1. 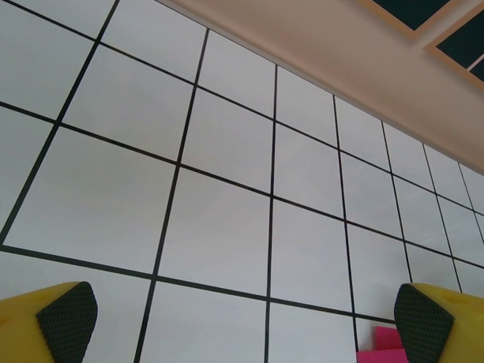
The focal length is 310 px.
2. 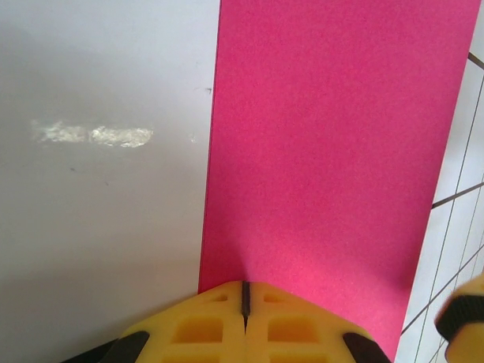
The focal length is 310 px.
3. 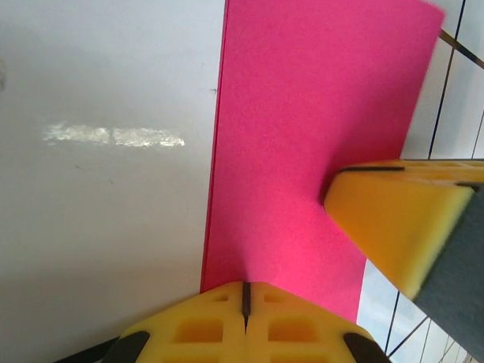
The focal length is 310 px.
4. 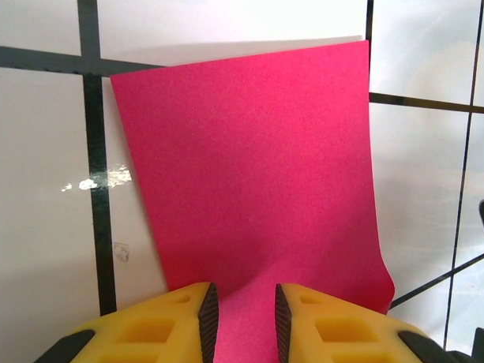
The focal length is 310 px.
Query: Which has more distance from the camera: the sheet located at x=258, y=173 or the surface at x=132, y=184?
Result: The sheet located at x=258, y=173
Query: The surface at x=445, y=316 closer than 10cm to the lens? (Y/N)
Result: N
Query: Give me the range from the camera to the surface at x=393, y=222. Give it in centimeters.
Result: 14.7cm
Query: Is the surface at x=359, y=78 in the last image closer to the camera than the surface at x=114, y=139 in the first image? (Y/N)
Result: Y
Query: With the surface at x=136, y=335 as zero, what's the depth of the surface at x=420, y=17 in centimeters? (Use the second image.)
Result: 7.1cm
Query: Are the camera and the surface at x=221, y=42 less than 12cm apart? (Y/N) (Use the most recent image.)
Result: Y
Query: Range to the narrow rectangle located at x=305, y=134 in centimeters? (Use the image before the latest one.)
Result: 9.8cm
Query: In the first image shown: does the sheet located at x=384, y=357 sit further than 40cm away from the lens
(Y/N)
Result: N
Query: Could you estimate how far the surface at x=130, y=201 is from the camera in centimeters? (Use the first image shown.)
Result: 24.4cm
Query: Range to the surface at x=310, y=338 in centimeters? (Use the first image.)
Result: 27.1cm
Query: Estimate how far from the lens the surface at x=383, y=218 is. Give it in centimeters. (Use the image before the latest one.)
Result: 9.3cm
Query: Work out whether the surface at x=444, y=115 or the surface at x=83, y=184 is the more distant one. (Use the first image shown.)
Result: The surface at x=444, y=115
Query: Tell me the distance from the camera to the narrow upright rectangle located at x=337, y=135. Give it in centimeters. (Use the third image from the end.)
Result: 11.0cm
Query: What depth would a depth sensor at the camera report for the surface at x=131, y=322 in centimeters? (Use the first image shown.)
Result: 21.0cm
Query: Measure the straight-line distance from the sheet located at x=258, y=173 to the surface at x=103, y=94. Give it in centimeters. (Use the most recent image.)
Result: 4.9cm
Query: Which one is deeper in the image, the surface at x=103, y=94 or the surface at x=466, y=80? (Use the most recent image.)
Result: The surface at x=466, y=80
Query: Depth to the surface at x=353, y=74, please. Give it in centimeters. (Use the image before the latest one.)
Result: 10.9cm
